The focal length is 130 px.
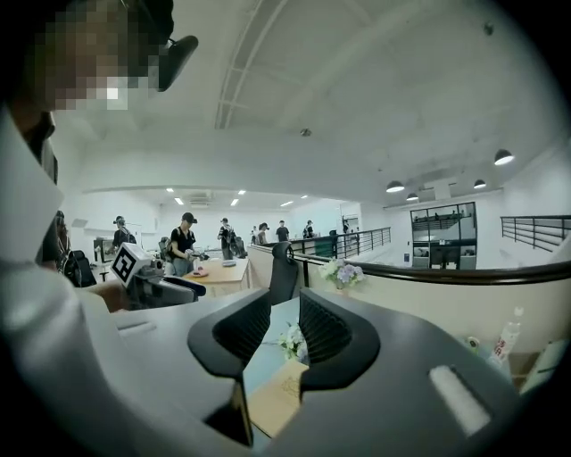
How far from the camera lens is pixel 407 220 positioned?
521.0cm

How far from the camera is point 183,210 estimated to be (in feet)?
16.152

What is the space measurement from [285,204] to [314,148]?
328.0 centimetres

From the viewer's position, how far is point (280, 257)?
1172 millimetres

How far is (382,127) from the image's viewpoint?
7.729ft

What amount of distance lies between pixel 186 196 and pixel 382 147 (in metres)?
7.327

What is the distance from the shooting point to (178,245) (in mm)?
1702

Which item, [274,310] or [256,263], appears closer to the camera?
[274,310]

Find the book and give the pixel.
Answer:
[278, 396]

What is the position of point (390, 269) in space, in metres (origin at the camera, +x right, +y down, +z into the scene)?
(0.546, 0.251, 0.587)

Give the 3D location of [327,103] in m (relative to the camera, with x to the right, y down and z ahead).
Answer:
(0.788, -2.287, 2.043)

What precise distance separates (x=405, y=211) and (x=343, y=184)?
4.389 m

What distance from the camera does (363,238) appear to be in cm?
476.4

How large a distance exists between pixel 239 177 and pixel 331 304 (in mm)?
2751

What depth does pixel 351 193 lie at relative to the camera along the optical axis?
3955mm

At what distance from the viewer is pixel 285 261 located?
3.614 ft

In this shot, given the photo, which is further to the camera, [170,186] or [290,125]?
[290,125]

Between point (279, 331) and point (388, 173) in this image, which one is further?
point (388, 173)
